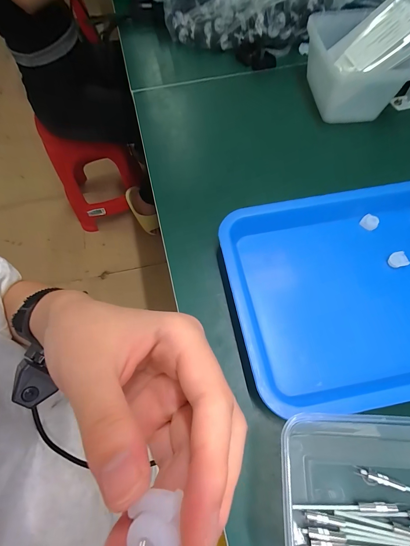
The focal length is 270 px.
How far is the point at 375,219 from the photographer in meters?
0.32

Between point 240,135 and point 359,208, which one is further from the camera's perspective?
point 240,135

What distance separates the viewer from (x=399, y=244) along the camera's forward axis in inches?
12.26

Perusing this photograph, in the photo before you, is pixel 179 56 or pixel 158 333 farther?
pixel 179 56

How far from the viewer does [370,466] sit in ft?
0.67

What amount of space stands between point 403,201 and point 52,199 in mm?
1493

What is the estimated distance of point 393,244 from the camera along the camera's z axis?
0.31 m

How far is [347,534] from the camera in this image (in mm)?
180

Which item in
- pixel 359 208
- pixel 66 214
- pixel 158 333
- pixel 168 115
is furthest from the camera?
pixel 66 214

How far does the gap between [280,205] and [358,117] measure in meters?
0.25

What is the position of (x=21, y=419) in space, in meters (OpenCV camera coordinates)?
(-0.186, 0.151, 0.262)

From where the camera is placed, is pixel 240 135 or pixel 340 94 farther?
pixel 240 135

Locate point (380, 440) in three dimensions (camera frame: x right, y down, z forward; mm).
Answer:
(151, 145, 213)

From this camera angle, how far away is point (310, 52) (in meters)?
0.48

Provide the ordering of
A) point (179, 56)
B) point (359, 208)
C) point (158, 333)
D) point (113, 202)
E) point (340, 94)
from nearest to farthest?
point (158, 333)
point (359, 208)
point (340, 94)
point (179, 56)
point (113, 202)

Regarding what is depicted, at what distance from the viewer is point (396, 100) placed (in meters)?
0.45

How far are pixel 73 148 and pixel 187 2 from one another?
614 millimetres

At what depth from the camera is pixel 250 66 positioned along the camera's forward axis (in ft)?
1.69

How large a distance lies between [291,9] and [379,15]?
0.16 metres

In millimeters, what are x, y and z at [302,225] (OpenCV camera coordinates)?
(119, -56, 325)

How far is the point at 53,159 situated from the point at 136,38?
2.023 ft

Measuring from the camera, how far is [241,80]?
0.51 metres

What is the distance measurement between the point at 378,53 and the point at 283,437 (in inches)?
19.83
